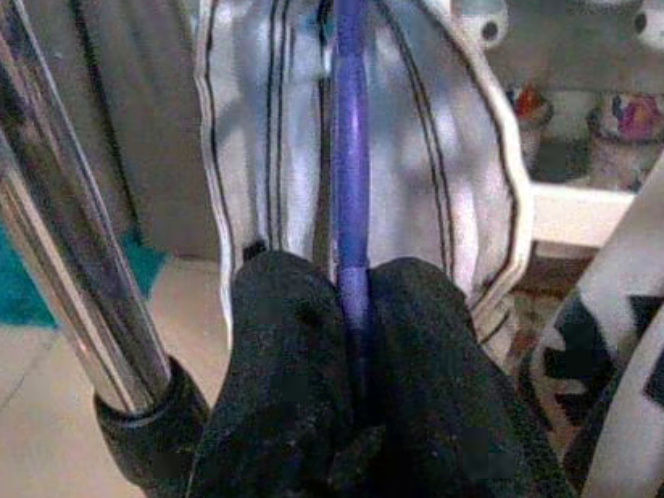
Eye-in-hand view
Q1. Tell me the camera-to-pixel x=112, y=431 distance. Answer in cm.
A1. 17.8 cm

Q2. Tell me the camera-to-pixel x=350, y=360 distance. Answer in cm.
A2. 7.8 cm

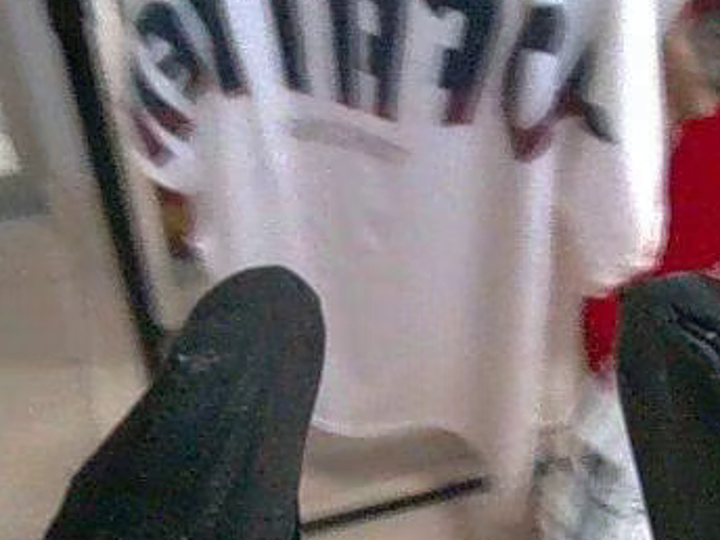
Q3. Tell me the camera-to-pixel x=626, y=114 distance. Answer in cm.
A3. 47.0 cm

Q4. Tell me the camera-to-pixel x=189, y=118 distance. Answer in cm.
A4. 63.2 cm

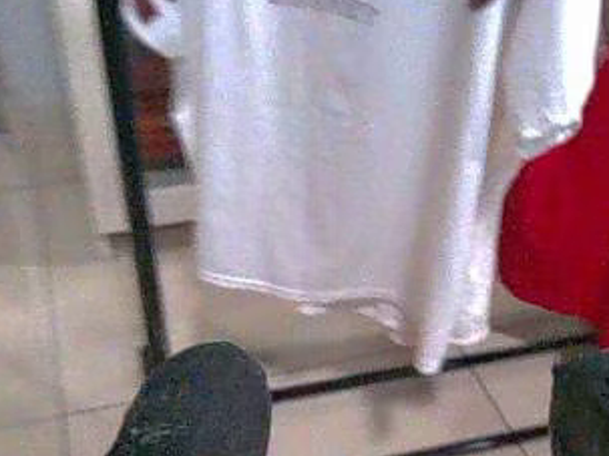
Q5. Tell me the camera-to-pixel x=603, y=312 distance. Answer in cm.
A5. 89.7 cm

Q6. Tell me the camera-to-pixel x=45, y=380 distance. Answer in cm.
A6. 104.3 cm

